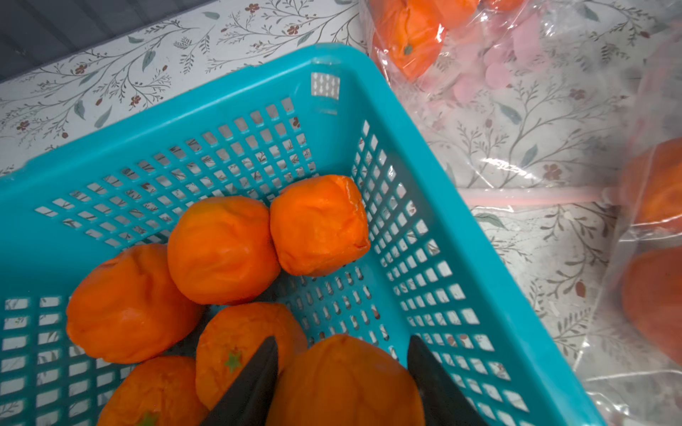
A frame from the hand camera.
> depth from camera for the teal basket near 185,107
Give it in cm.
13.2cm
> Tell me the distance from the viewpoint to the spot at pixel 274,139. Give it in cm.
16.2cm
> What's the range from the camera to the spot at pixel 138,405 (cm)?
13.2cm
